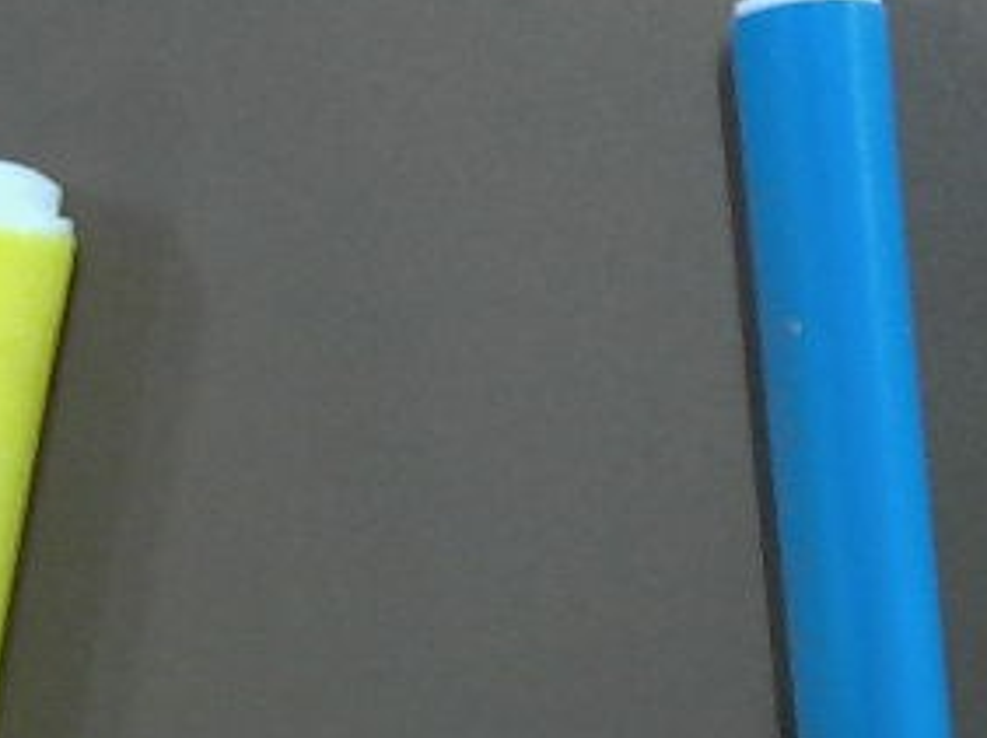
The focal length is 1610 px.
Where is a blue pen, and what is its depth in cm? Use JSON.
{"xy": [810, 61], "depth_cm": 15.9}
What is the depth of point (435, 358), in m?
0.173
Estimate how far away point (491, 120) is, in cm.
17.3
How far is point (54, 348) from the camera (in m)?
0.172
